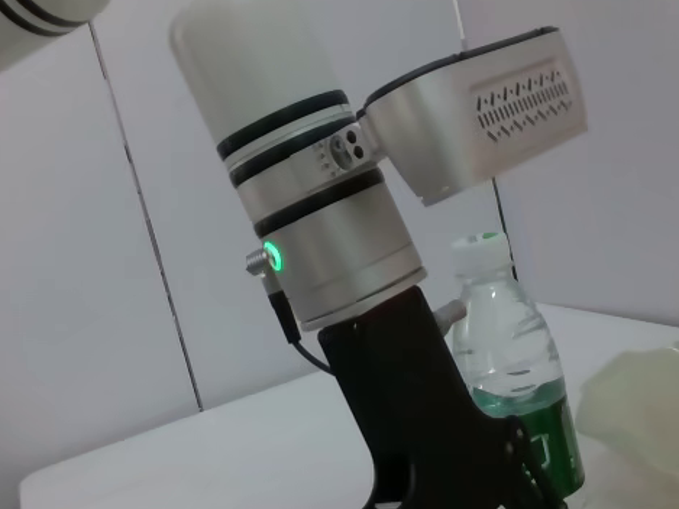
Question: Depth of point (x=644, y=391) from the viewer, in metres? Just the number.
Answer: 0.582

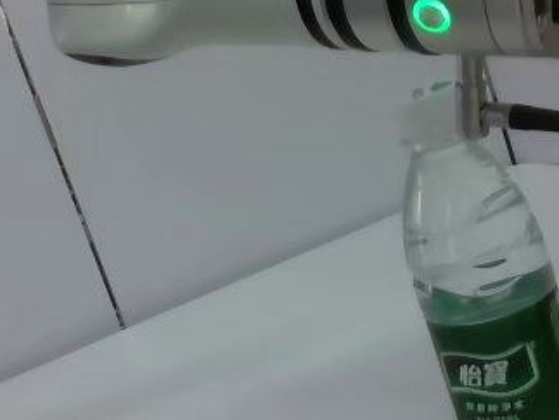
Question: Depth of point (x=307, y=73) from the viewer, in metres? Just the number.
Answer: 0.934

